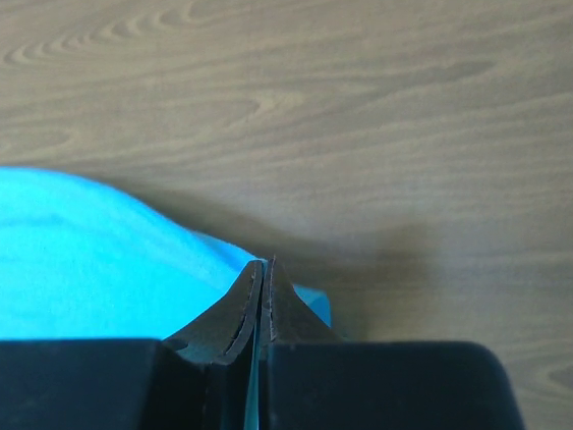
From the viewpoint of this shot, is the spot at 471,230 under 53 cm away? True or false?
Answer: True
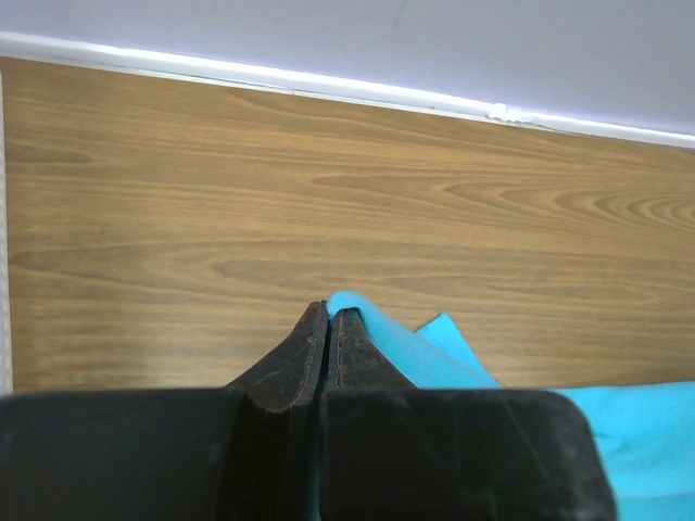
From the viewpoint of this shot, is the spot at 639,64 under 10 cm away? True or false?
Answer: False
